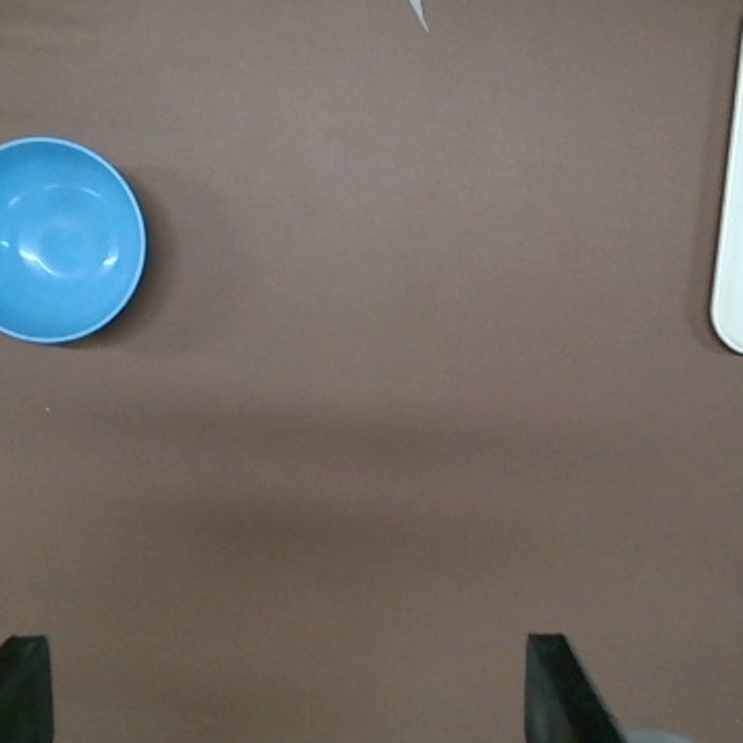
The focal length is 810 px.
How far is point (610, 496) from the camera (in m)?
0.60
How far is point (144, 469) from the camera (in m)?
0.60
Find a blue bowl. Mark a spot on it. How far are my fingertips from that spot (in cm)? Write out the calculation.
Where the fingertips would meet: pixel (291, 653), depth ≈ 16.4 cm
Blue bowl: pixel (40, 223), depth ≈ 56.4 cm
Ahead = object depth − fingertip depth = 56.4 − 16.4 = 40.0 cm
Right of the fingertips ≈ -20.1 cm
Down from the fingertips ≈ -15.0 cm
Total distance = √(ahead² + right² + down²) = √(40.0² + (-20.1)² + (-15.0)²) = 47.2 cm
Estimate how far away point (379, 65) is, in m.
0.57
